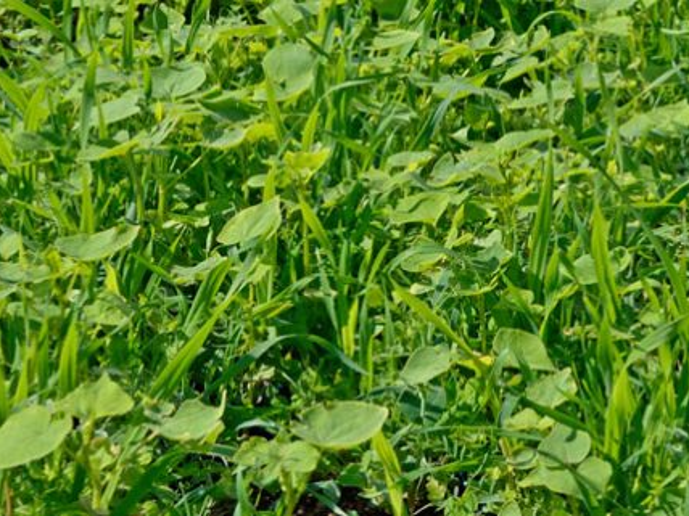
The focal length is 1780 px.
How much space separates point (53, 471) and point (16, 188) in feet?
2.45

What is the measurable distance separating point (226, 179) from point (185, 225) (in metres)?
0.17

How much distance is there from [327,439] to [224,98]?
3.11 ft

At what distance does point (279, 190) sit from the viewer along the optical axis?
2742mm

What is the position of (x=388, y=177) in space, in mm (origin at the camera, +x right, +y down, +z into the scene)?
(65, -119, 2625)

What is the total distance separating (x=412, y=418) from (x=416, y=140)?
2.22ft

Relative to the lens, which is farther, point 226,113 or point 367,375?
point 226,113

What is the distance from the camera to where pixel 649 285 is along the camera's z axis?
2.41 meters

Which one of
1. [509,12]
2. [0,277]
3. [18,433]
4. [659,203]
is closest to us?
[18,433]

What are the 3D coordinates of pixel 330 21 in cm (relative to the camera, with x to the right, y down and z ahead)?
(-2, -41, 312)

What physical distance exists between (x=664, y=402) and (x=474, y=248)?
20.1 inches

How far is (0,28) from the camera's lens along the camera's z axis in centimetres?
371

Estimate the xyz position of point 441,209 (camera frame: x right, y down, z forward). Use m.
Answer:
(0.14, -0.07, 2.54)

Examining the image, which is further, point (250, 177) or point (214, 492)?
point (250, 177)

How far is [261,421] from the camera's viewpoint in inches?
91.6

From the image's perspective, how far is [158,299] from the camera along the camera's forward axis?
8.14ft

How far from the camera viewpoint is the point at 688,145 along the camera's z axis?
309 cm

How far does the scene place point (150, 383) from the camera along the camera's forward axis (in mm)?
2275

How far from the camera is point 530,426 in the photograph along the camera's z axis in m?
2.23

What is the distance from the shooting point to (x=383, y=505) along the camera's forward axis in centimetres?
230

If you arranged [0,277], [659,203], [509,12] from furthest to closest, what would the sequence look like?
[509,12] > [659,203] > [0,277]

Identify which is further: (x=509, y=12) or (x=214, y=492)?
(x=509, y=12)

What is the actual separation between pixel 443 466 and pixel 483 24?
1567 millimetres
